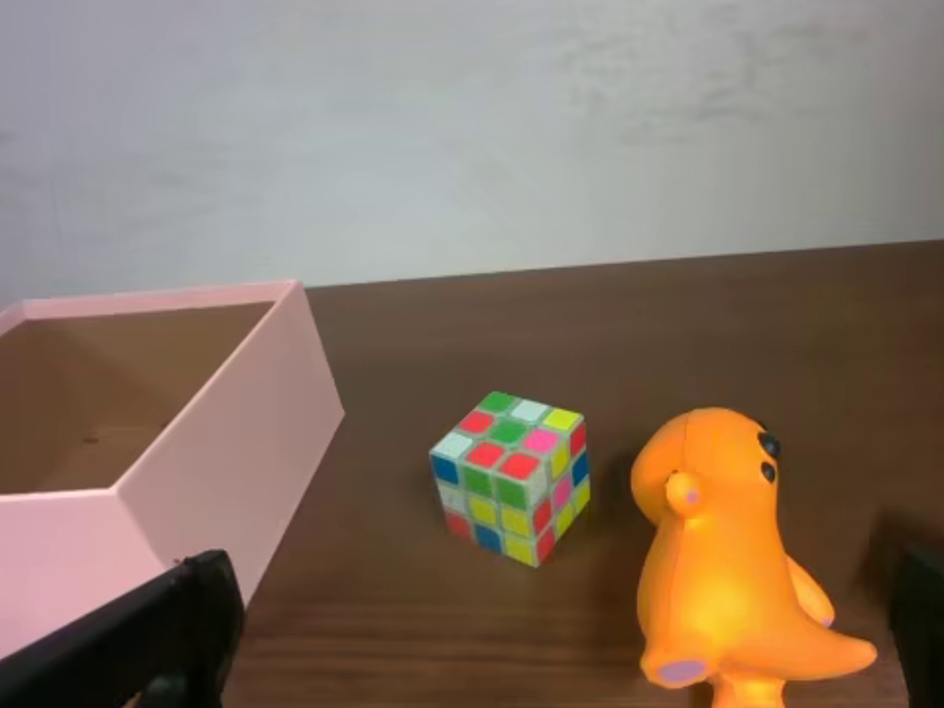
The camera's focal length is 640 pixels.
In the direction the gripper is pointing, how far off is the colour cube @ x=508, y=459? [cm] 17.8
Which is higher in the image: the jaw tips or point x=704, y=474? point x=704, y=474
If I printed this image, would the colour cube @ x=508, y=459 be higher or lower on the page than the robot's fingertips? higher
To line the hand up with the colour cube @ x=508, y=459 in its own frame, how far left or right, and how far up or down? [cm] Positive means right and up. -2.0, -9.8
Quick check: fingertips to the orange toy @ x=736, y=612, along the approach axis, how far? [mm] 91
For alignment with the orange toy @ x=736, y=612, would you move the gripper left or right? right
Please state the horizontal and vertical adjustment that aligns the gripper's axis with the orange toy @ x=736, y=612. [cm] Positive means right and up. 6.4, -10.2
